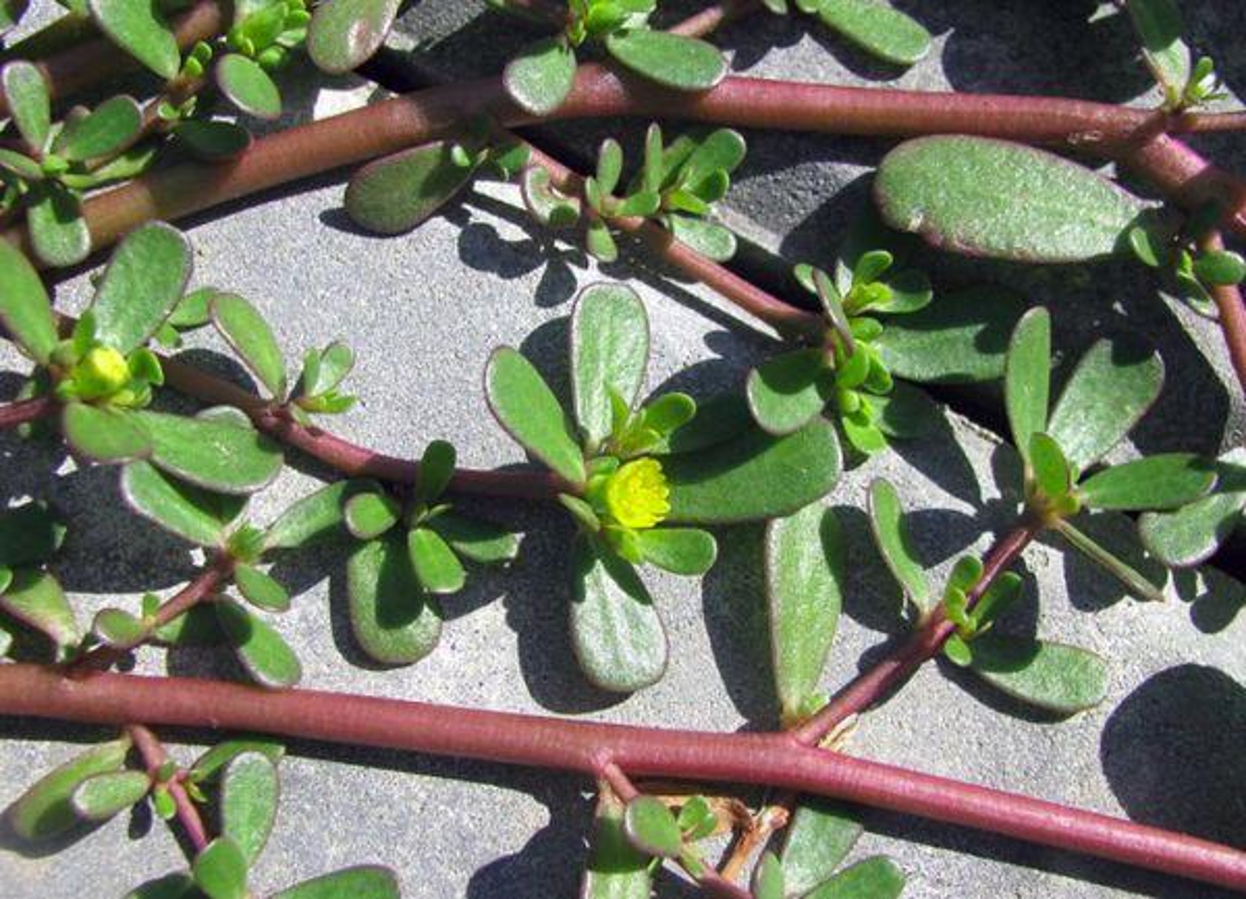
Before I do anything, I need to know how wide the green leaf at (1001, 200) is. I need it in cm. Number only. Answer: 1.2
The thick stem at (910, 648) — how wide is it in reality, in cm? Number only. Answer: 0.3
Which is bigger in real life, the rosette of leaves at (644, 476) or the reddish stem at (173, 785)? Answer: rosette of leaves
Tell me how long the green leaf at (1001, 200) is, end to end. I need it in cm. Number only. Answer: 2.8
